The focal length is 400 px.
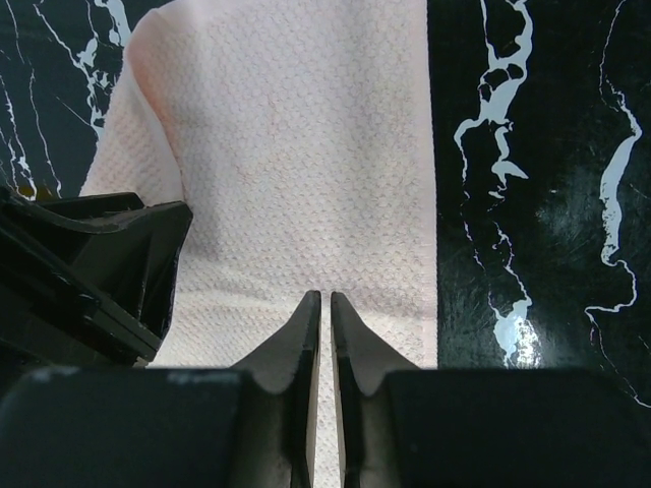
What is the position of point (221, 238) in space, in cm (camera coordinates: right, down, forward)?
(-6.2, -0.6, 22.9)

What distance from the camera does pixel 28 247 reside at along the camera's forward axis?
0.117 metres

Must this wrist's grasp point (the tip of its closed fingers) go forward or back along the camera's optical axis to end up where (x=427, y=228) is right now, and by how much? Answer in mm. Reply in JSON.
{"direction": "forward", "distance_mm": 29}

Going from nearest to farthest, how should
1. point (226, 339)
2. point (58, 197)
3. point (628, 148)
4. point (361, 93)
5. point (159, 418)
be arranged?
1. point (159, 418)
2. point (628, 148)
3. point (361, 93)
4. point (226, 339)
5. point (58, 197)

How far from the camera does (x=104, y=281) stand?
0.517ft

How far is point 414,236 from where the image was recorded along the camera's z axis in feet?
0.596

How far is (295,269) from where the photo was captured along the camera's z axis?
212 millimetres

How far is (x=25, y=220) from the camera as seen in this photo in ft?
0.392

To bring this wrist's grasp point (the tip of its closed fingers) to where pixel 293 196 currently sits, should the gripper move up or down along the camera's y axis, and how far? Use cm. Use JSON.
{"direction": "up", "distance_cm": 4.5}

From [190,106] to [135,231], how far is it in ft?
0.251

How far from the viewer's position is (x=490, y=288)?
0.175m

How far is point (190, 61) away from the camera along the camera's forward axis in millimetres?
201

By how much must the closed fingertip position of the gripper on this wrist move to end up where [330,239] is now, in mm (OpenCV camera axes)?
(2, -24, 50)

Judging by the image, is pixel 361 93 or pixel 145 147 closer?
pixel 361 93

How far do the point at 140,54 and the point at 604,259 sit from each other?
0.769ft

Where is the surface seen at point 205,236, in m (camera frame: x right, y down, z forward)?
(-0.072, -0.007, 0.232)

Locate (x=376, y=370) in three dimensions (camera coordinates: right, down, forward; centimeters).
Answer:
(0.9, 2.4, 7.7)

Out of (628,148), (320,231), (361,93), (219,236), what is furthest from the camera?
(219,236)

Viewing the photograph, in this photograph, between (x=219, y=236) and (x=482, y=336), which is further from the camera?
(x=219, y=236)

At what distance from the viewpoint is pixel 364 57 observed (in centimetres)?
16.7

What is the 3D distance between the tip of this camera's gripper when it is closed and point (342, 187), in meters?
0.063

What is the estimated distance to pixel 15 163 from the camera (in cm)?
28.5

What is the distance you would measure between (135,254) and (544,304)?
179 millimetres

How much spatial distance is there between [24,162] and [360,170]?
252mm

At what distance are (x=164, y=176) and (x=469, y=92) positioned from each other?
16.9 centimetres

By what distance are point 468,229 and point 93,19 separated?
0.752ft

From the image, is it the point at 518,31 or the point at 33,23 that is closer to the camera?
the point at 518,31
